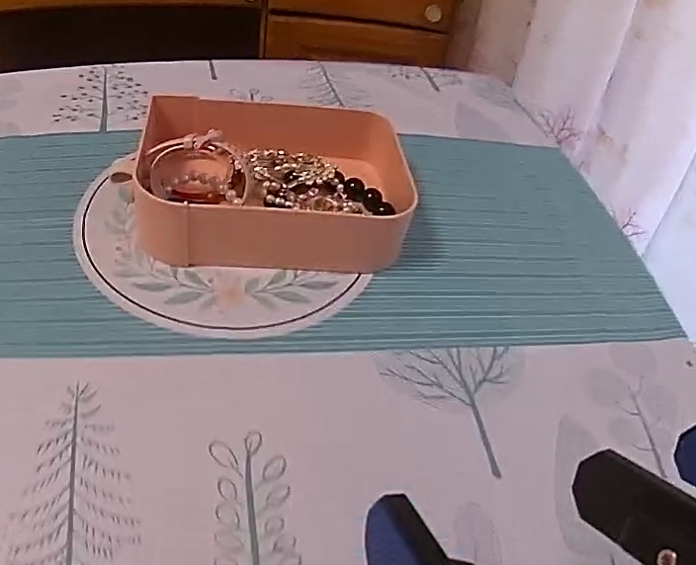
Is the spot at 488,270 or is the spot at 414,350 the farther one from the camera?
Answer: The spot at 488,270
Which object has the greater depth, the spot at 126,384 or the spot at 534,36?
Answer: The spot at 534,36
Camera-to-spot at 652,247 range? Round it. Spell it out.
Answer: Sixty-six centimetres
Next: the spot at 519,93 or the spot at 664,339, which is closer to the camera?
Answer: The spot at 664,339
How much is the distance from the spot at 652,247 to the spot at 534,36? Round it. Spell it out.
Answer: Forty centimetres
